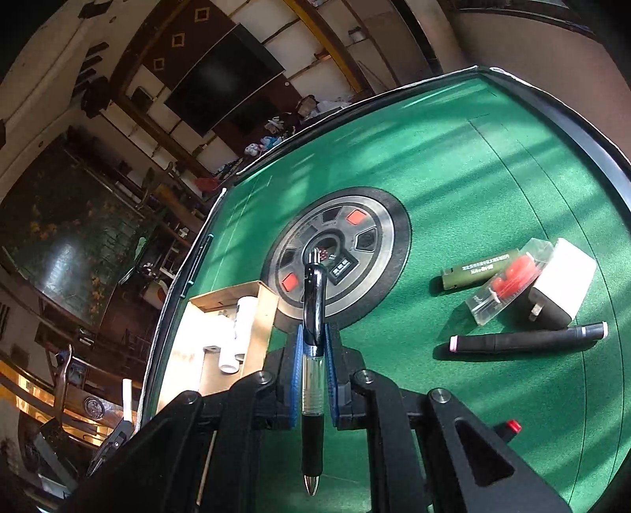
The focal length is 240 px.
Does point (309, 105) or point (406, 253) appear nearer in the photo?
point (406, 253)

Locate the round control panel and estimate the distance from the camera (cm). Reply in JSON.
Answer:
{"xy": [335, 253], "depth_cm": 30.7}

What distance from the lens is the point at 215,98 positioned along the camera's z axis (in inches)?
74.30

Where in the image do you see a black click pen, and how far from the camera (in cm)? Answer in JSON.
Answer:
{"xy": [312, 355], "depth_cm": 11.4}

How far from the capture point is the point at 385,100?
1.534ft

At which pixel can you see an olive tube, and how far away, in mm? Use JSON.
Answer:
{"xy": [477, 272], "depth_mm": 174}

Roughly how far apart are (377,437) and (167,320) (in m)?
0.598

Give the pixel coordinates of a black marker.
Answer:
(529, 339)

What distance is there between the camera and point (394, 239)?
0.264 meters

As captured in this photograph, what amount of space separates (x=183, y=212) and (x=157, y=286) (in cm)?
137.2

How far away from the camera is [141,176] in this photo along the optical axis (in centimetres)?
282.5

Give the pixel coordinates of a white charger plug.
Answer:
(560, 292)

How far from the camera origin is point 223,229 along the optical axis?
589mm

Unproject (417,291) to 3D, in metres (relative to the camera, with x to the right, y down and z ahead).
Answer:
(0.098, 0.024, 0.215)

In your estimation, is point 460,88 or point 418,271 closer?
point 418,271

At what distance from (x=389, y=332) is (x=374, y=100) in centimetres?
56.5

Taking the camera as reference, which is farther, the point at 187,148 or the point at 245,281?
the point at 187,148

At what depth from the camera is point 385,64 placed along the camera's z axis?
1.489 meters

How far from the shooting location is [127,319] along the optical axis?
2.250m

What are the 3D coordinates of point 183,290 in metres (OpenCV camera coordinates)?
(-0.313, 0.058, 0.523)

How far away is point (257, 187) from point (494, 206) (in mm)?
551

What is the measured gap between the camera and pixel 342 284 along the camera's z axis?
27.2 cm
